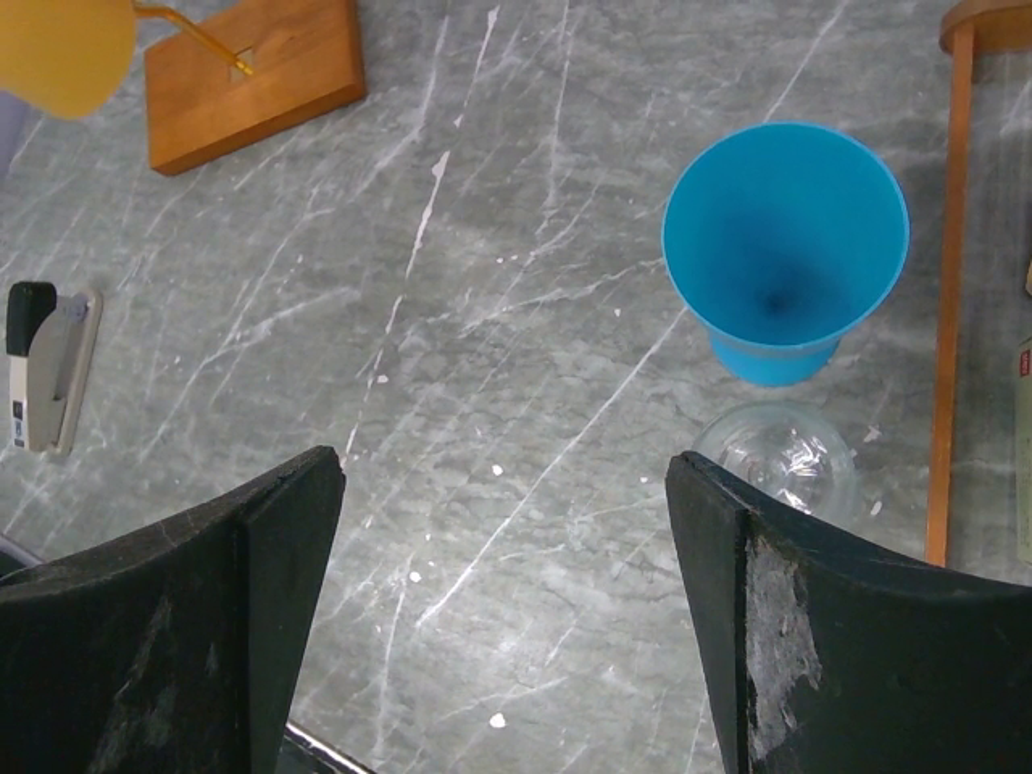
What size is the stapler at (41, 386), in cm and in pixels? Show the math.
Physical span: about 14.0 cm
Edge pixels: (31, 451), (56, 292)
Span in the image = sqrt((56 - 31)^2 + (451 - 292)^2) = 161 px
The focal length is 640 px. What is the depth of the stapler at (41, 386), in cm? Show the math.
Depth = focal length * physical span / span in the image = 640 * 14.0 / 161 = 55.7 cm
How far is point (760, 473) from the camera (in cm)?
34.3
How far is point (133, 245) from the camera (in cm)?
57.2
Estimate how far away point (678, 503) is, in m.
0.141
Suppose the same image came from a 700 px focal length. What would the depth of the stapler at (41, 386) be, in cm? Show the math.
Depth = focal length * physical span / span in the image = 700 * 14.0 / 161 = 60.9 cm
